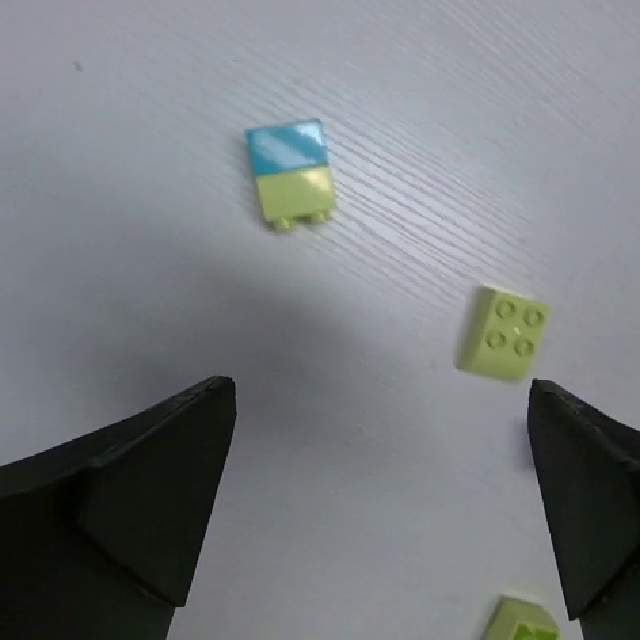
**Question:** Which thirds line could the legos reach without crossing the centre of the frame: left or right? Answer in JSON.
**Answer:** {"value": "right"}

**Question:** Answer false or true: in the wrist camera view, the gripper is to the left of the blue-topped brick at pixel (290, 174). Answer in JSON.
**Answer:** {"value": "false"}

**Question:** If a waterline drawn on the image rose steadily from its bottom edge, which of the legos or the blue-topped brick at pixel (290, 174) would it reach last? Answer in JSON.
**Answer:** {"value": "the blue-topped brick"}

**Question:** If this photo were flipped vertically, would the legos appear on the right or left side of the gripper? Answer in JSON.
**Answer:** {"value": "right"}

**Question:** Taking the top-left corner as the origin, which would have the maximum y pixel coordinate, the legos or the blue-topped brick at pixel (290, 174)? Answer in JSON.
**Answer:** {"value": "the legos"}

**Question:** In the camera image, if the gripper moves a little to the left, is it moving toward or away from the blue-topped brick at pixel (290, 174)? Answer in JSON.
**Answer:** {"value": "toward"}

